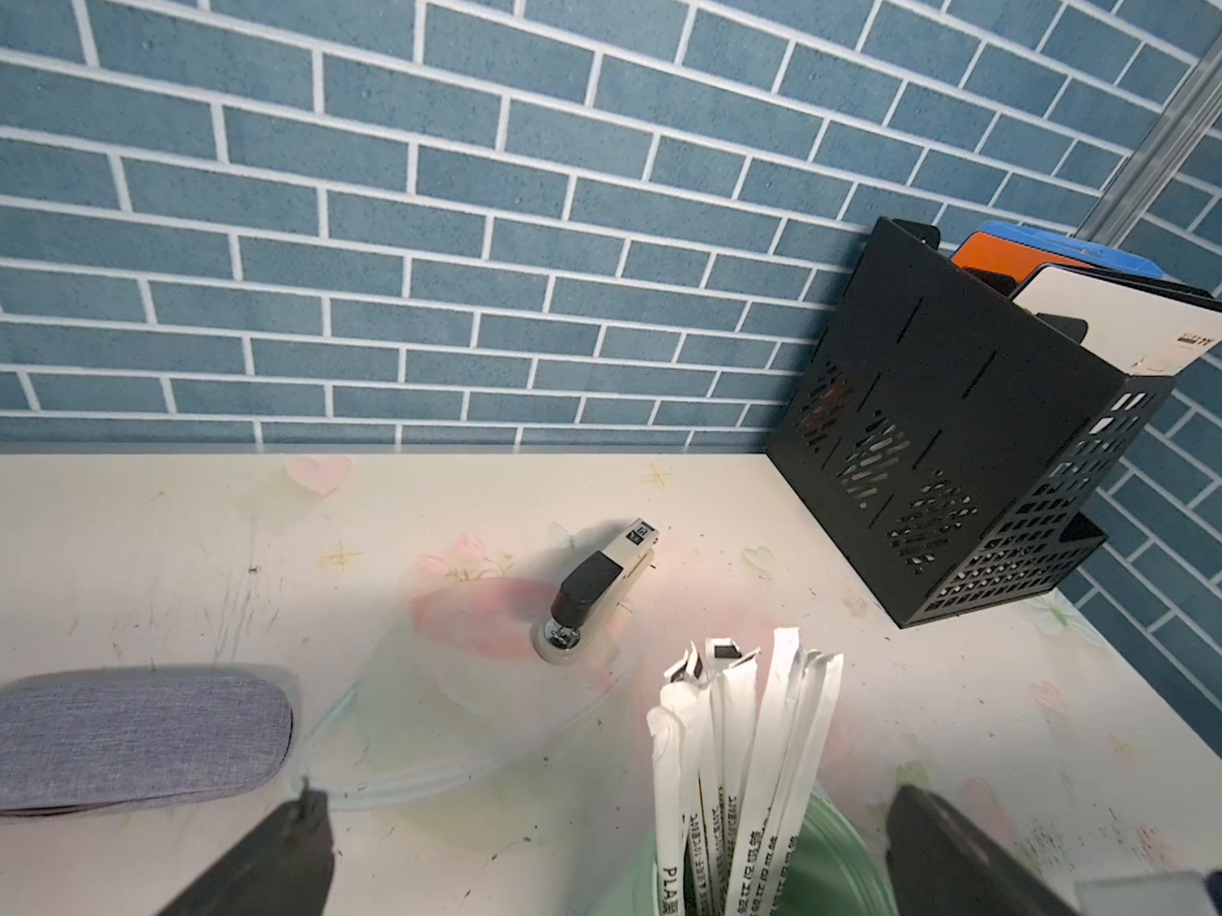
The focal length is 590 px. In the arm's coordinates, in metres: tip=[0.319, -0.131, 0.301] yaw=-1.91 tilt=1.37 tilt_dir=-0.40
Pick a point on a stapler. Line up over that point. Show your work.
Stapler: pixel (596, 588)
Spot straight below the gripper: below the picture
Offset right in the picture ~ 0.060 m
Offset up in the picture ~ 0.242 m
Picture right, in the arm's axes = (cos(yaw), sin(yaw)) = (cos(-1.91), sin(-1.91)) = (-0.333, -0.943)
Picture up, in the arm's axes = (-sin(yaw), cos(yaw)) = (0.943, -0.333)
Move = offset right * picture right + offset up * picture up = 0.060 * (-0.333, -0.943) + 0.242 * (0.943, -0.333) = (0.208, -0.137) m
New position = tip + move = (0.319, -0.131) + (0.208, -0.137) = (0.527, -0.268) m
Length of the move = sqrt(0.208**2 + (-0.137)**2) = 0.249 m
Lined up to begin with (within 0.02 m)? 0.249 >= 0.02, so no
